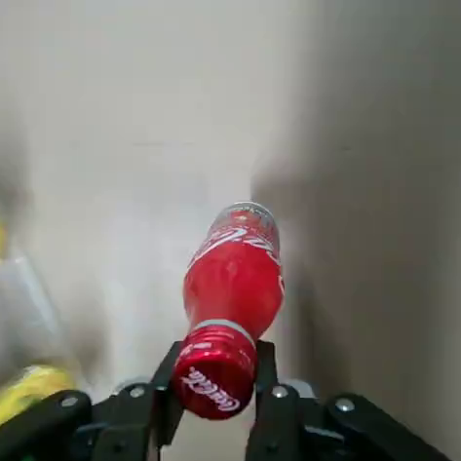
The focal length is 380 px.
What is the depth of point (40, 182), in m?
0.383
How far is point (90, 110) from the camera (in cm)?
36.1
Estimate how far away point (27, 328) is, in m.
0.420
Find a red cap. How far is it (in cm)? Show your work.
Pixel: (214, 365)
Endpoints: (199, 415), (233, 327)
Size in the image = √((233 − 199)² + (415 − 327)²) = 94 px
True size ≈ 3.1 cm
Distance = focal length × true size ÷ size in the image = 380 × 3.1 ÷ 94 = 12.5 cm
